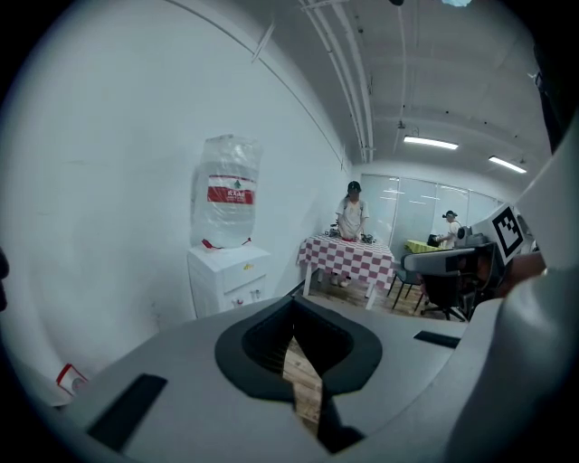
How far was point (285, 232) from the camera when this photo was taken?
1.212 metres

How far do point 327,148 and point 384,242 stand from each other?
9.034 ft

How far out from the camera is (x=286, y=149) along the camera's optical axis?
0.997m

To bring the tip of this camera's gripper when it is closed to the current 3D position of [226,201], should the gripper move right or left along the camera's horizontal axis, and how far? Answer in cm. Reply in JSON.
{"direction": "left", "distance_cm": 23.1}

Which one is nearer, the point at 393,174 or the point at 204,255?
the point at 204,255

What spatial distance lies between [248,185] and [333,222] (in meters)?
2.152

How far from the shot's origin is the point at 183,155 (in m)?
0.438

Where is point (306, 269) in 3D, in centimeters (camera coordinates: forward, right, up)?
(178.6, 21.1, -51.0)

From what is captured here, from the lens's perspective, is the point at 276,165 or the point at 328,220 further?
the point at 328,220

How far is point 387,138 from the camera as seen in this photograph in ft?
8.764

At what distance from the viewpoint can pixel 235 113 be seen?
56.8cm

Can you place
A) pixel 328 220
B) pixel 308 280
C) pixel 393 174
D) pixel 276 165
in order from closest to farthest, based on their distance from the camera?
pixel 276 165 → pixel 308 280 → pixel 328 220 → pixel 393 174

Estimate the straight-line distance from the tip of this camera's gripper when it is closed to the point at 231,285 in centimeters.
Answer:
43.4

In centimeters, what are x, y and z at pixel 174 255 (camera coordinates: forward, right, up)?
(48.9, -51.0, -10.3)

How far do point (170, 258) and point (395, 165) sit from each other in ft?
14.376

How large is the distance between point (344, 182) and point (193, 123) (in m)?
2.803

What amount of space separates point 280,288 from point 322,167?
1519mm

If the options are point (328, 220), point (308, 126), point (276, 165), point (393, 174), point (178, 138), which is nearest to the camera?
point (178, 138)

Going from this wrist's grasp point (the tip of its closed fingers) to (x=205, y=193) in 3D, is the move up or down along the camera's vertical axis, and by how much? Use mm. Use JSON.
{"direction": "up", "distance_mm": 192}

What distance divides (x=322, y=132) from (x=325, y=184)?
682 millimetres

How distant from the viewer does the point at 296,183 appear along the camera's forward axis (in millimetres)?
1208

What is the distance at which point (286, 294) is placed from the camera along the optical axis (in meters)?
1.451

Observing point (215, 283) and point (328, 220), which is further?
point (328, 220)

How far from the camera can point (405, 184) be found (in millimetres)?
2736

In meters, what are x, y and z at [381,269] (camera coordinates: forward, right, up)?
(1.065, 0.807, -0.330)

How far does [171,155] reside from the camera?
0.396m

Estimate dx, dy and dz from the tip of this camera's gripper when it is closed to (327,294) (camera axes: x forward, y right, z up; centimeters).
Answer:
(151.6, 47.0, -74.5)
